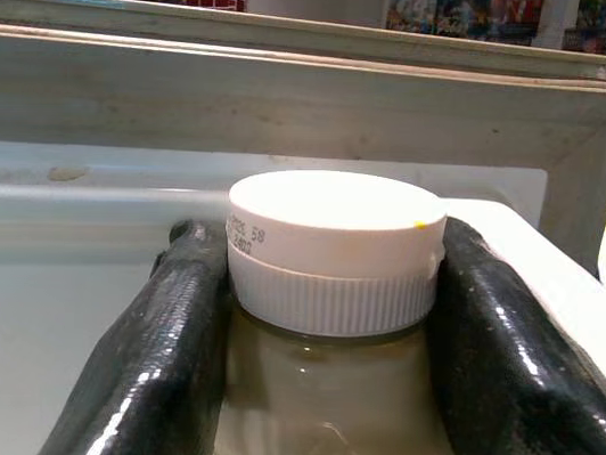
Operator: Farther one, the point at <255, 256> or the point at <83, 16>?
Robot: The point at <83, 16>.
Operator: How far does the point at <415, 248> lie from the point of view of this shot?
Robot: 6.7 centimetres.
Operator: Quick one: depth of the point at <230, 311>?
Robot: 7.5 centimetres.
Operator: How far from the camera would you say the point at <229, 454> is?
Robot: 7.9 centimetres.
